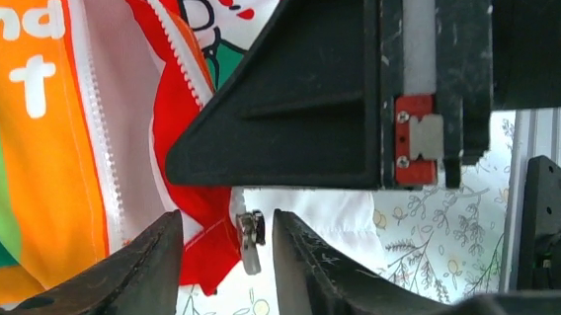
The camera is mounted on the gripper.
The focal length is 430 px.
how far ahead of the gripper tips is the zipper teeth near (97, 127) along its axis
5.8 cm.
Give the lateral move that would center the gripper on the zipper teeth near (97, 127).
6.1 cm left.
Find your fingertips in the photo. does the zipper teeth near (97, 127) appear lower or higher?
Higher.
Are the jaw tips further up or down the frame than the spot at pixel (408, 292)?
Up.
